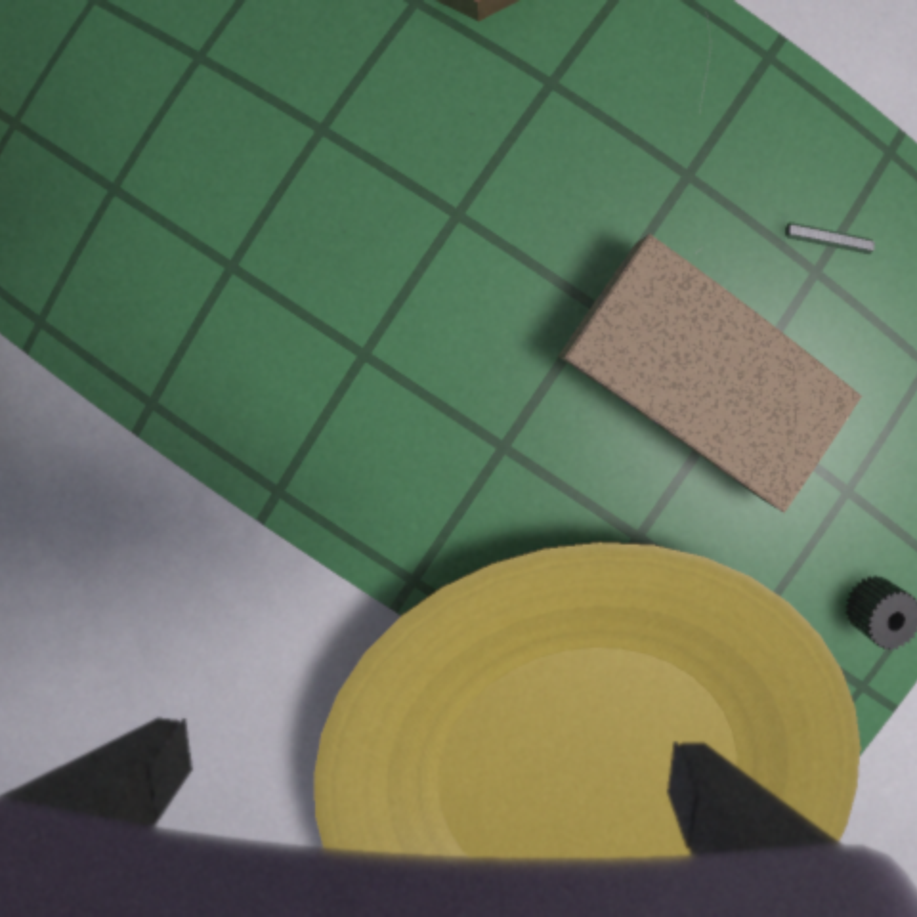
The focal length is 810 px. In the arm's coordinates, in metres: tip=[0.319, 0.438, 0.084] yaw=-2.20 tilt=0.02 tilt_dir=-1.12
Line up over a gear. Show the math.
Gear: pixel (883, 612)
Where the gripper would land: (461, 536)
Offset right in the image ≈ 0.142 m
Offset up in the image ≈ -0.019 m
Image right, in the arm's axes = (cos(yaw), sin(yaw)) = (cos(-2.20), sin(-2.20)) = (-0.589, -0.808)
Image up, in the arm's axes = (-sin(yaw), cos(yaw)) = (0.808, -0.589)
Move = offset right × image right + offset up × image up = 0.142 × (-0.589, -0.808) + (-0.019) × (0.808, -0.589) = (-0.099, -0.104) m
Goal = tip + move = (0.319, 0.438) + (-0.099, -0.104) = (0.220, 0.334) m
Distance to move = √((-0.099)² + (-0.104)²) = 0.144 m
Lined up before moving (within 0.02 m)? 0.144 ≥ 0.02, so no
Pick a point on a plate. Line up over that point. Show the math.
Plate: pixel (579, 709)
Where the gripper would land: (461, 536)
Offset right in the image ≈ 0.043 m
Offset up in the image ≈ -0.060 m
Image right, in the arm's axes = (cos(yaw), sin(yaw)) = (cos(-2.20), sin(-2.20)) = (-0.589, -0.808)
Image up, in the arm's axes = (-sin(yaw), cos(yaw)) = (0.808, -0.589)
Move = offset right × image right + offset up × image up = 0.043 × (-0.589, -0.808) + (-0.060) × (0.808, -0.589) = (-0.074, 0.001) m
Goal = tip + move = (0.319, 0.438) + (-0.074, 0.001) = (0.245, 0.439) m
Distance to move = √((-0.074)² + 0.001²) = 0.074 m
Lined up before moving (within 0.02 m)? 0.074 ≥ 0.02, so no
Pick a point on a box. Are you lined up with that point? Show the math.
Box: pixel (711, 373)
Where the gripper would land: (461, 536)
Offset right in the image ≈ 0.073 m
Offset up in the image ≈ 0.057 m
Image right, in the arm's axes = (cos(yaw), sin(yaw)) = (cos(-2.20), sin(-2.20)) = (-0.589, -0.808)
Image up, in the arm's axes = (-sin(yaw), cos(yaw)) = (0.808, -0.589)
Move = offset right × image right + offset up × image up = 0.073 × (-0.589, -0.808) + 0.057 × (0.808, -0.589) = (0.003, -0.093) m
Goal = tip + move = (0.319, 0.438) + (0.003, -0.093) = (0.322, 0.345) m
Distance to move = √(0.003² + (-0.093)²) = 0.093 m
Lined up (within 0.02 m)? 0.093 ≥ 0.02, so no
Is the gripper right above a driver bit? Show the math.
Driver bit: pixel (830, 237)
Where the gripper would land: (461, 536)
Offset right in the image ≈ 0.119 m
Offset up in the image ≈ 0.104 m
Image right, in the arm's axes = (cos(yaw), sin(yaw)) = (cos(-2.20), sin(-2.20)) = (-0.589, -0.808)
Image up, in the arm's axes = (-sin(yaw), cos(yaw)) = (0.808, -0.589)
Move = offset right × image right + offset up × image up = 0.119 × (-0.589, -0.808) + 0.104 × (0.808, -0.589) = (0.014, -0.157) m
Goal = tip + move = (0.319, 0.438) + (0.014, -0.157) = (0.333, 0.281) m
Distance to move = √(0.014² + (-0.157)²) = 0.158 m
Lined up (within 0.02 m)? 0.158 ≥ 0.02, so no
